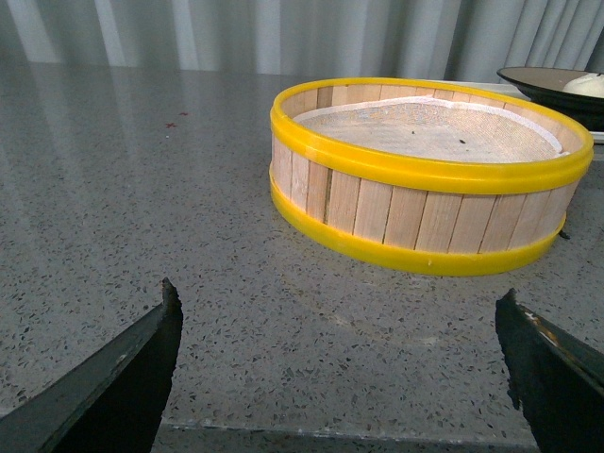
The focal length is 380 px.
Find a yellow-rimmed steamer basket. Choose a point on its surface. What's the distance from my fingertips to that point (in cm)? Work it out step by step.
Where the fingertips would meet: pixel (334, 311), depth ≈ 10.2 cm
Yellow-rimmed steamer basket: pixel (401, 211), depth ≈ 20.2 cm
Forward = object depth − fingertip depth = 20.2 − 10.2 = 10.0 cm
Right of the fingertips ≈ 4.5 cm
Down from the fingertips ≈ -3.2 cm
Straight-line distance = √(forward² + right² + down²) = √(10.0² + 4.5² + (-3.2)²) = 11.4 cm
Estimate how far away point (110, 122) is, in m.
0.434
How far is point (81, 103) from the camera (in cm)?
49.9
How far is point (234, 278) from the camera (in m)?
0.209
